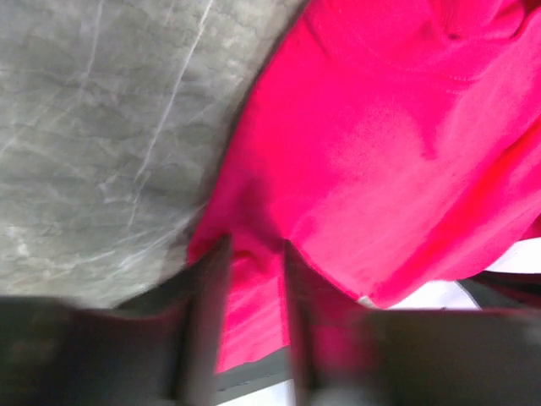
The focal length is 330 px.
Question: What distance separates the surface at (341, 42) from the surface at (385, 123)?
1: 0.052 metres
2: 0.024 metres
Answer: 1

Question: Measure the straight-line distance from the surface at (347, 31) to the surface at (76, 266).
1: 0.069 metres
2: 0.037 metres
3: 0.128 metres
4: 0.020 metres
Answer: 3

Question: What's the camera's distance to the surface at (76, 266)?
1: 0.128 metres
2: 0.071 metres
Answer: 1

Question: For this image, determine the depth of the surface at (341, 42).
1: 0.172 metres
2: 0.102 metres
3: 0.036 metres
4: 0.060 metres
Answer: 2

